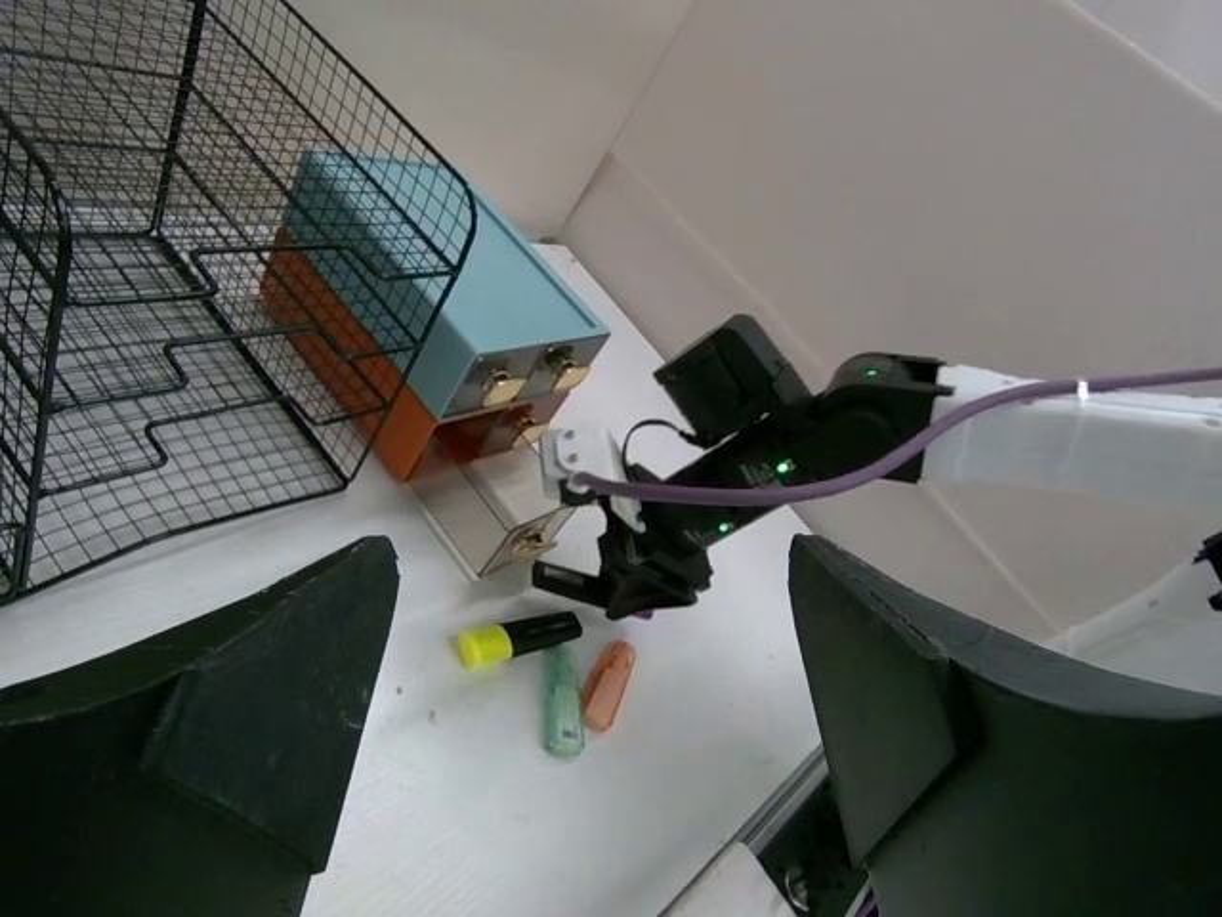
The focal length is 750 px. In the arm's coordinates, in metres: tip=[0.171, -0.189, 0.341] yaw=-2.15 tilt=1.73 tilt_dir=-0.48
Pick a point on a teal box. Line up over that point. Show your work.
Teal box: at (516, 335)
Going straight down, the gripper lands: below the image
Error right in the image ≈ 0.031 m
Error up in the image ≈ 0.389 m
Image right, in the arm's axes = (cos(yaw), sin(yaw)) = (cos(-2.15), sin(-2.15)) = (-0.547, -0.837)
Image up, in the arm's axes = (-sin(yaw), cos(yaw)) = (0.837, -0.547)
Move = error right × image right + error up × image up = 0.031 × (-0.547, -0.837) + 0.389 × (0.837, -0.547) = (0.309, -0.239) m
Target = tip + move = (0.171, -0.189) + (0.309, -0.239) = (0.480, -0.428) m
Length of the move = √(0.309² + (-0.239)²) = 0.391 m
Lined up before moving (within 0.02 m)? 0.391 ≥ 0.02, so no
